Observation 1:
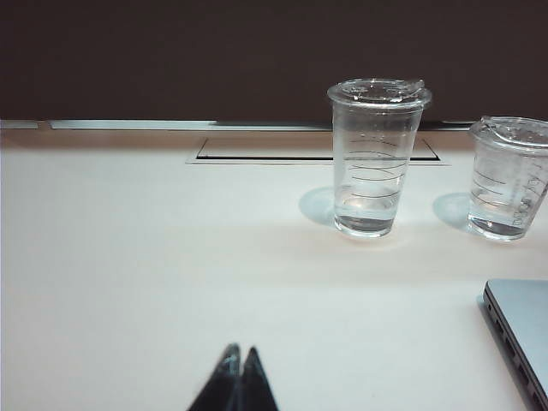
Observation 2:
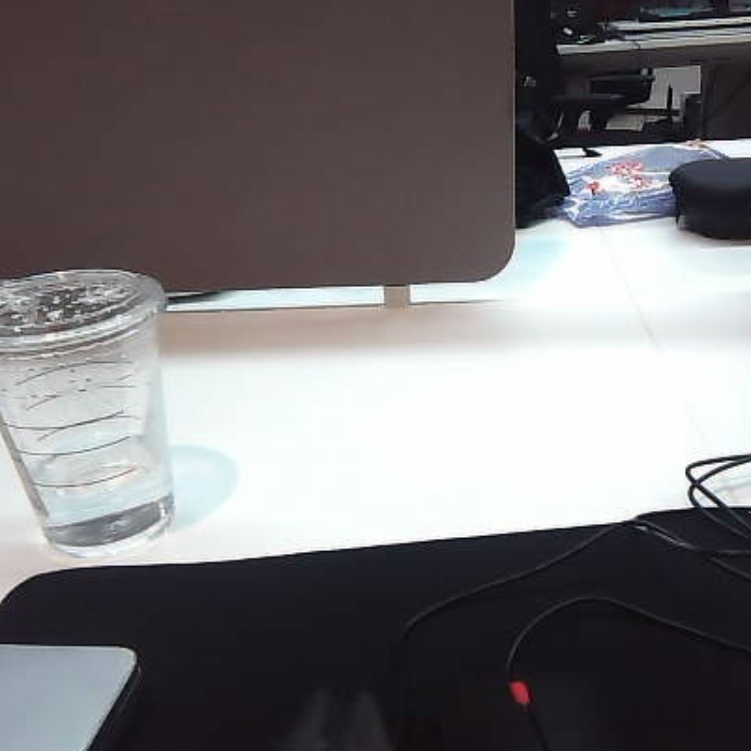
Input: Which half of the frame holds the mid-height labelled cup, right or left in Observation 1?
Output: Right
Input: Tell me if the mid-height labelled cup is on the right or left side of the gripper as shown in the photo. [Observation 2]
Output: Left
